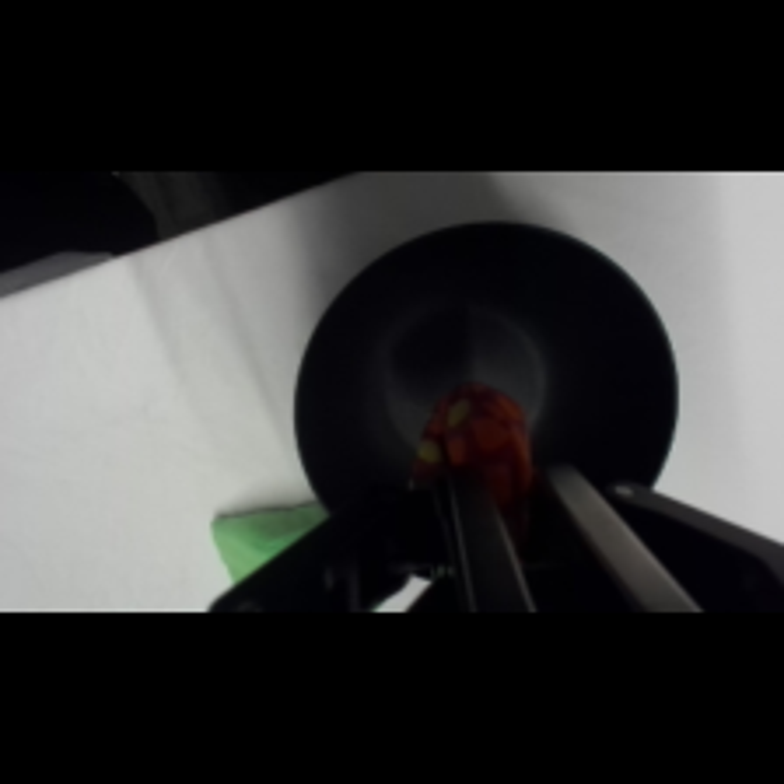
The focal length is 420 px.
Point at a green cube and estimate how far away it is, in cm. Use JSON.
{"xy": [264, 533], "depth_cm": 25.0}
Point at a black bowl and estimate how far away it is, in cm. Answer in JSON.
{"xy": [376, 376], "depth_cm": 24.7}
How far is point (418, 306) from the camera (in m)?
0.237
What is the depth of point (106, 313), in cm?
24.6
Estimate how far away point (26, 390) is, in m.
0.257
